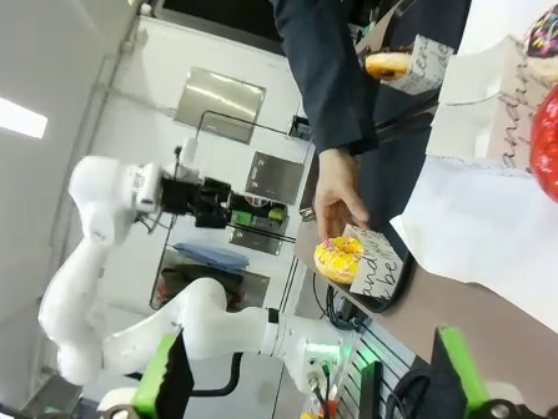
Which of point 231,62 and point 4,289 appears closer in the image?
point 4,289

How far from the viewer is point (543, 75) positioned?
0.770 feet

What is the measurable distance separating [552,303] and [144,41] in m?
4.733

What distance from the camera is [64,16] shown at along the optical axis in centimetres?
315.4

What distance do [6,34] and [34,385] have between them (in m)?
3.488

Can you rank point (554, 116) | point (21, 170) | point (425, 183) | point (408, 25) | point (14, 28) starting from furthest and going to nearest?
point (21, 170)
point (14, 28)
point (408, 25)
point (425, 183)
point (554, 116)

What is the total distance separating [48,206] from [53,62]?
4.367 feet

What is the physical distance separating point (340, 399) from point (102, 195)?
666 mm

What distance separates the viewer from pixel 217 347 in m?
1.016

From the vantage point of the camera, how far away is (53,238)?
3997 millimetres

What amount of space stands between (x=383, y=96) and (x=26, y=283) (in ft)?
12.680

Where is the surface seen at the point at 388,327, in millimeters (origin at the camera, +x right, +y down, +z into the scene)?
(132, 143, 524)

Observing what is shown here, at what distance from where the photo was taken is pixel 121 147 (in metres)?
4.455

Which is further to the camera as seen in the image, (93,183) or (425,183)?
(93,183)

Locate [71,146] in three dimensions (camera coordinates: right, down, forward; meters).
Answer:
(-1.978, -0.595, 3.979)

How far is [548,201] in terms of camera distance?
0.282 m

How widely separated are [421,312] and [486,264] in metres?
0.145

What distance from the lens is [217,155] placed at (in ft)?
14.995

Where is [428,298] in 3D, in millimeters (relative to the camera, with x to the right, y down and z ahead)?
(157, 94, 451)

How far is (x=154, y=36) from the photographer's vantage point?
4336mm

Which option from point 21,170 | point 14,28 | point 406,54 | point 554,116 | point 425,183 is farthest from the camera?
point 21,170

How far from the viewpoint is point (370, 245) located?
55.5cm

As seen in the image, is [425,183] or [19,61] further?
[19,61]
